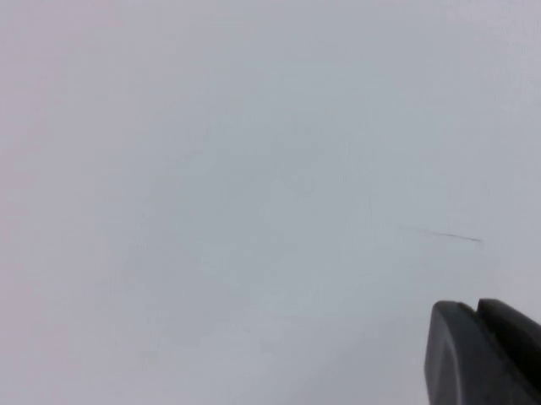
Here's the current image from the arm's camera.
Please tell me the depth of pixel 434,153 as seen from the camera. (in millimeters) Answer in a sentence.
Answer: Pixel 434,153 appears at a camera distance of 489 millimeters.
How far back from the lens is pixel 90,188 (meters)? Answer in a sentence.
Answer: Looking through the camera, pixel 90,188 is about 0.465 meters away.
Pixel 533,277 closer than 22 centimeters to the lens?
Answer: no
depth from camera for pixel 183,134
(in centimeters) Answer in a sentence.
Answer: In camera coordinates, pixel 183,134 has a depth of 46.5 centimeters.
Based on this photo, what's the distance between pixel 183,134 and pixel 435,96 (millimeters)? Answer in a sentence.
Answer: A straight line from pixel 183,134 to pixel 435,96 would be 239 millimeters long.
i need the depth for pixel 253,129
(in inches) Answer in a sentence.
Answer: Measured from the camera, pixel 253,129 is 18.5 inches away.
